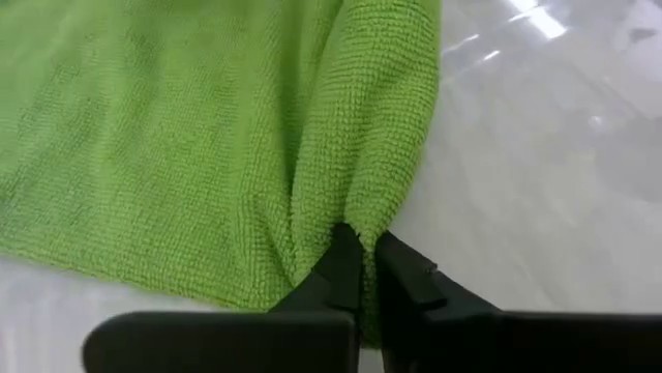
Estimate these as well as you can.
The surface at (256, 16) lies at roughly 14.8cm from the camera.
Measured from the camera, the surface at (276, 202) is 11.5cm away.
From the lens, the surface at (143, 160) is about 13.0cm away.
The camera sees the surface at (141, 187) at a depth of 12.4cm.
The camera's distance to the surface at (626, 108) comes out to 12.2cm.
The camera's distance to the surface at (395, 54) comes out to 10.9cm.
The camera is separated from the surface at (437, 144) by 12.1cm.
